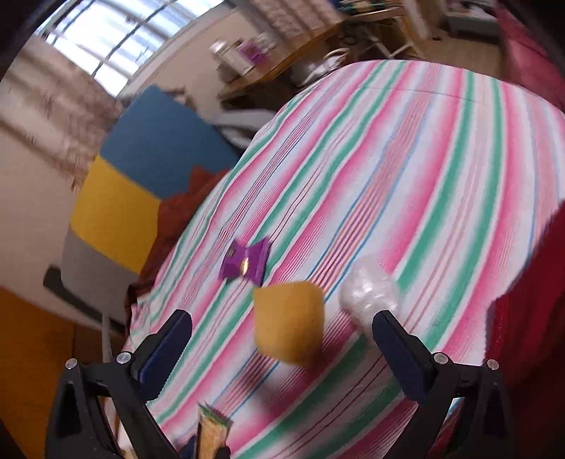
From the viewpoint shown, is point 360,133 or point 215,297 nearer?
point 360,133

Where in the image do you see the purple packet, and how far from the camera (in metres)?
(245, 263), 0.230 metres

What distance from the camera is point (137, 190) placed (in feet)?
2.372

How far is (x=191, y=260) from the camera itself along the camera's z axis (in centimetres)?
34.8

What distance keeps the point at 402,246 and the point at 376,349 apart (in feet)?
0.274

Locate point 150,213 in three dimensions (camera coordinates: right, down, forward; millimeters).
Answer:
(-547, -142, 782)

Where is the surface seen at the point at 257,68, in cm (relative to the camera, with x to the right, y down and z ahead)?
(-10.0, -75.7, 68.4)

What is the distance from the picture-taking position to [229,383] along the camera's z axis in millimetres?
206

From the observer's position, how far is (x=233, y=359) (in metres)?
0.216

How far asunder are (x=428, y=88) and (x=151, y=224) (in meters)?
0.981

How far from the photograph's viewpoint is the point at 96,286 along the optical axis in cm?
79.4

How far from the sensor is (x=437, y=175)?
0.508 feet

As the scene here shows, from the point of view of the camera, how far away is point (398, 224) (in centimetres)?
16.6

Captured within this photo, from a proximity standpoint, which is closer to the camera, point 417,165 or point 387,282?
point 387,282

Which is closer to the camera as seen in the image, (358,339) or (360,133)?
(358,339)

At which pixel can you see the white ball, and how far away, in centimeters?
(369, 290), 13.1 centimeters

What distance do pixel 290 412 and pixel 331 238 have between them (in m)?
0.169

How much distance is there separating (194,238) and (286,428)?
325mm

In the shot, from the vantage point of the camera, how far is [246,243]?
0.914 feet

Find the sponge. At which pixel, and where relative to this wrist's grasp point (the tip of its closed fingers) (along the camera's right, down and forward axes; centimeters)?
(290, 323), offset (0.6, 2.2, 3.0)
